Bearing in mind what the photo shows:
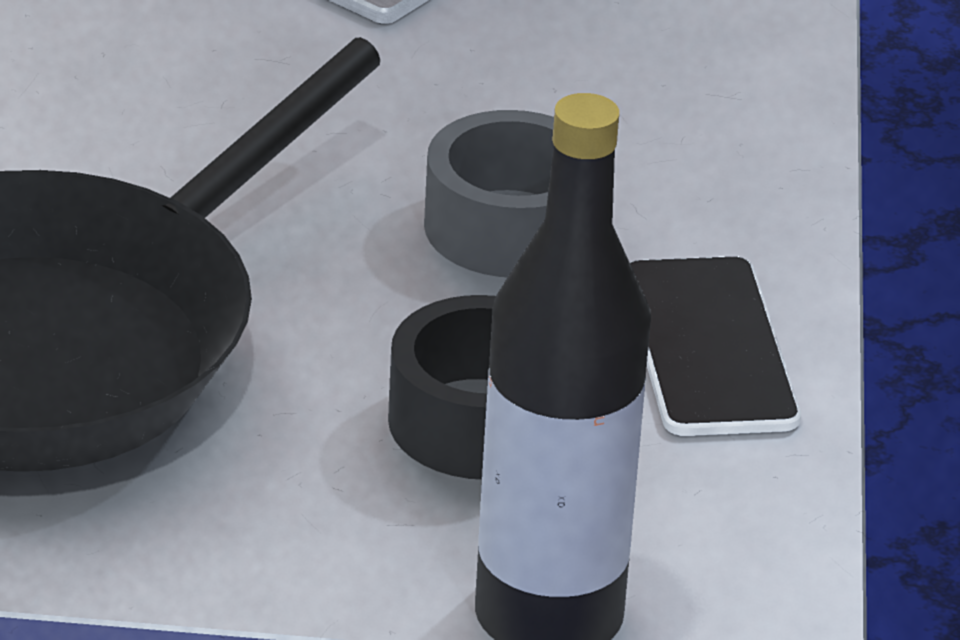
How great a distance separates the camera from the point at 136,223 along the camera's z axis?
7.241 ft

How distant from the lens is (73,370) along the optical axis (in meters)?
2.13

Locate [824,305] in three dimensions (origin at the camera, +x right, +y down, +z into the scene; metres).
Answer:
(0.194, -0.008, 2.224)

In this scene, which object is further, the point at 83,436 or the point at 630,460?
the point at 83,436

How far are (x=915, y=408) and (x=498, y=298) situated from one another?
171.4 centimetres

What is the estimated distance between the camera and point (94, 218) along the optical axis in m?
2.21

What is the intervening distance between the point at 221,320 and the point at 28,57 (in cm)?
32.3

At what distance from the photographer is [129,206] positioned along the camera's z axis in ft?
7.24

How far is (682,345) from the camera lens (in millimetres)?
2173

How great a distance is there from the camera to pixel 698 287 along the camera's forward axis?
2.22 metres

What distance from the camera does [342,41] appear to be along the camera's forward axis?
242.5 centimetres

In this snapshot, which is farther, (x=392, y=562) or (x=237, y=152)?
(x=237, y=152)

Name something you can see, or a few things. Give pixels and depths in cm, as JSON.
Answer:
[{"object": "phone", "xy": [714, 348], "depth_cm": 217.2}]

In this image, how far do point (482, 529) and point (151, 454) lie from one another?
0.22 metres

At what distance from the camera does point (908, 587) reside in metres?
3.35

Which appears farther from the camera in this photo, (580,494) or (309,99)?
(309,99)

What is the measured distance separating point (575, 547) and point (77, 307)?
1.274ft

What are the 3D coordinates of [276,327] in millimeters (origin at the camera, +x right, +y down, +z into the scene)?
(-112, 4, 2183)
